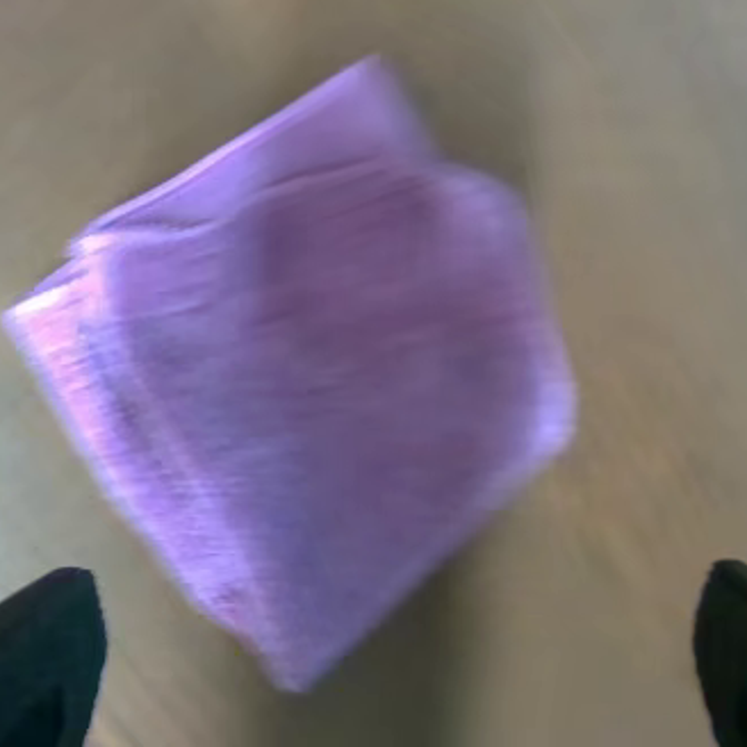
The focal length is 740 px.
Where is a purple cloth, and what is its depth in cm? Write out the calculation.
Location: (285, 335)
Endpoints: (158, 189), (475, 528)
Size in pixels = √((475 - 158)² + (528 - 189)²) = 464 px
Actual size ≈ 15.7 cm
Distance = focal length · actual size / size in pixels = 740 · 15.7 / 464 = 25.0 cm
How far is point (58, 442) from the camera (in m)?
0.23
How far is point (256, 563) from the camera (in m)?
0.23
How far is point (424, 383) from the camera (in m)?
0.25
